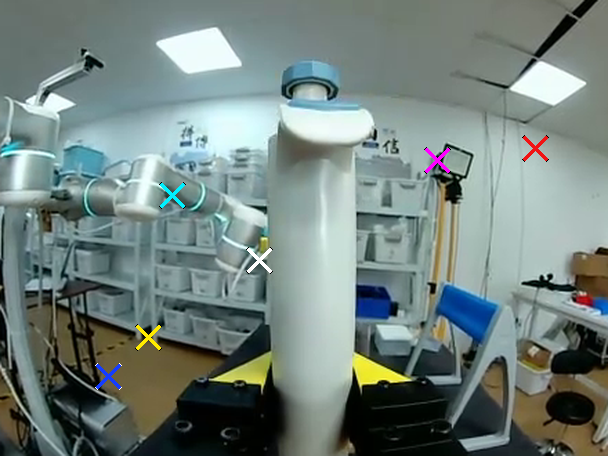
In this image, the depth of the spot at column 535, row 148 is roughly 2.47 m.
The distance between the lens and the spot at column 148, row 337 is 2.46 m.
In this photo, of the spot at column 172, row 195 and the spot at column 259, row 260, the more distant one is the spot at column 259, row 260.
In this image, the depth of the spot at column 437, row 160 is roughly 1.87 m.
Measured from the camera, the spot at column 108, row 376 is 1.59 m away.
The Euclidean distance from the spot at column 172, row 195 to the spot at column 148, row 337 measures 2.32 m.
